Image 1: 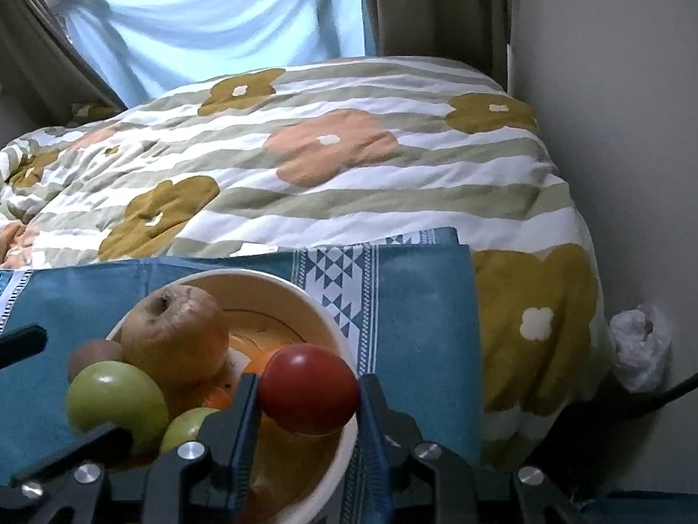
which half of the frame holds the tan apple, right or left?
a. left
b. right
a
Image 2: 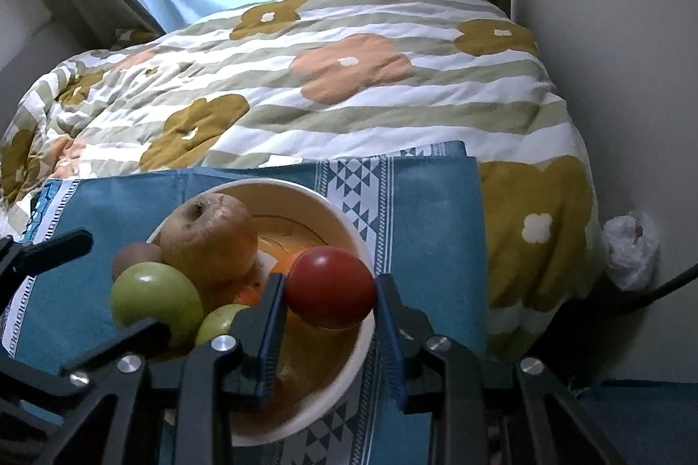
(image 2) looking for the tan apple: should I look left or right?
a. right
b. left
b
